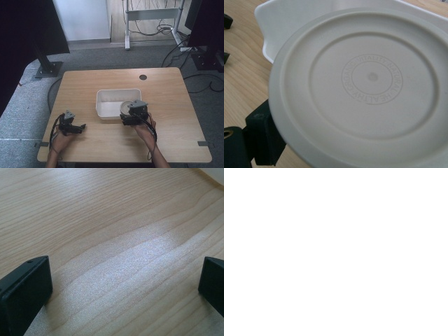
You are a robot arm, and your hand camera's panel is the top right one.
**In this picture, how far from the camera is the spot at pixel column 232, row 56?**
The depth is 0.263 m.

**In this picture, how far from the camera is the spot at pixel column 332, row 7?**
The depth is 0.245 m.

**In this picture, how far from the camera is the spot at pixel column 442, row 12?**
The depth is 0.317 m.

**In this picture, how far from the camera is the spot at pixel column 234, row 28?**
The depth is 0.309 m.

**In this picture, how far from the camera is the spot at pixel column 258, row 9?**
The depth is 0.175 m.

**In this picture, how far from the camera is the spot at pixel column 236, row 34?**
The depth is 0.298 m.

